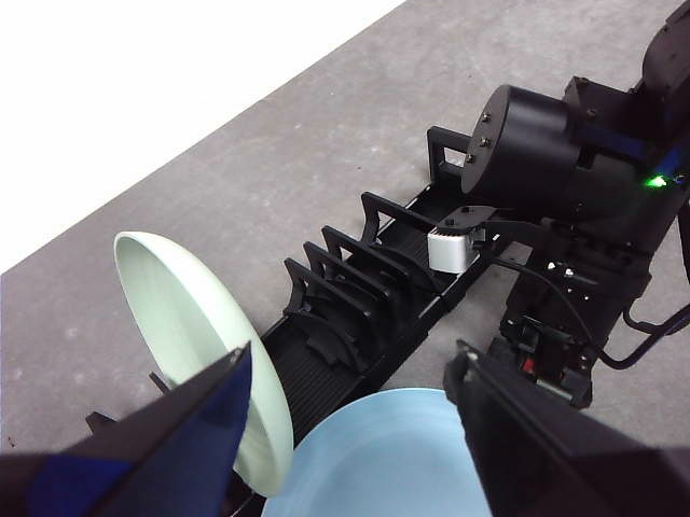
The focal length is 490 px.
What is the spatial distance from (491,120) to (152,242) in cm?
19.8

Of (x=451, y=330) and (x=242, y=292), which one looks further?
(x=242, y=292)

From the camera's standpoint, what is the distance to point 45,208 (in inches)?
25.87

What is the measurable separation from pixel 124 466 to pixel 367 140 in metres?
0.60

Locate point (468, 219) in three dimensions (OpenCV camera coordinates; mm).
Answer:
(72, -25, 306)

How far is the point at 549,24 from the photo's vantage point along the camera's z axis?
28.48 inches

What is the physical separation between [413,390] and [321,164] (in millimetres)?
352

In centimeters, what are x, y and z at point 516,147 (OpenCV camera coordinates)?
(8.2, -5.6, 24.5)

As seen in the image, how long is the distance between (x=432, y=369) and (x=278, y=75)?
0.60 metres

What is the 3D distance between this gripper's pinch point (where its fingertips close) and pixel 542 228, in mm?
184

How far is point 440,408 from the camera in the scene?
0.37m

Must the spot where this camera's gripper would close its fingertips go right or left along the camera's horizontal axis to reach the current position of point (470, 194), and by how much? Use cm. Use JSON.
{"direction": "right", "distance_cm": 6.6}

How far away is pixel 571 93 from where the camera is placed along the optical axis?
253 mm

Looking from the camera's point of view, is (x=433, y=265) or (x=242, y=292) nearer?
(x=433, y=265)

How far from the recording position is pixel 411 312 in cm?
40.3

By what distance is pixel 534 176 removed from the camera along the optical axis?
0.25 metres

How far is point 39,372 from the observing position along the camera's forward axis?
0.53 metres

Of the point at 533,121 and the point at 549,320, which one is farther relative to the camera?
the point at 549,320

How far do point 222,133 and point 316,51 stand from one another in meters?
0.23

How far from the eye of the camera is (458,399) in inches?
4.79

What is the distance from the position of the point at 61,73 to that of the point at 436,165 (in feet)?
1.56

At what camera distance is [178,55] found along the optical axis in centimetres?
69.2

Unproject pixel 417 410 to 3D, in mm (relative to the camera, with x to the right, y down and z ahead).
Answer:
(49, 116, 373)

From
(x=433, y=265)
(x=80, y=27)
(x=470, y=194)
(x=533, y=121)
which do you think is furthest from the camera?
(x=80, y=27)

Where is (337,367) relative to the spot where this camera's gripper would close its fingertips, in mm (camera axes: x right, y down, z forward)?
(-13, 67, 291)

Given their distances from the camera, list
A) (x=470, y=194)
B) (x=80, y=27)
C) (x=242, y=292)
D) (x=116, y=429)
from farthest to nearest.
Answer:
(x=80, y=27) → (x=242, y=292) → (x=470, y=194) → (x=116, y=429)

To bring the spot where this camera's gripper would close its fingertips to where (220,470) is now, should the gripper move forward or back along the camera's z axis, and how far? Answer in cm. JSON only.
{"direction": "back", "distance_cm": 2.9}
